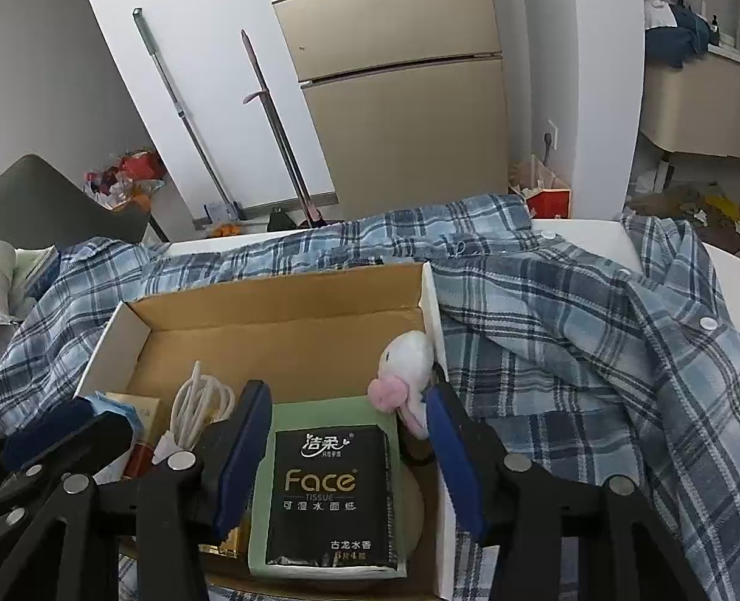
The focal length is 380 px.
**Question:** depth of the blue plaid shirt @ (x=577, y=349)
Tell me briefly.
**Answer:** Maybe 19.7 centimetres.

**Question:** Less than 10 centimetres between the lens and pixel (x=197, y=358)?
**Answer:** no

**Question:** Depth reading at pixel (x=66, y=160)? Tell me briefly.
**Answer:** About 197.9 centimetres.

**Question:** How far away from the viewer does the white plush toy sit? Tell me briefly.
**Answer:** Roughly 16.3 centimetres from the viewpoint.

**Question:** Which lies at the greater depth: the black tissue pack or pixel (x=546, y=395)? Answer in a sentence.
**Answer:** Pixel (x=546, y=395) lies farther out.

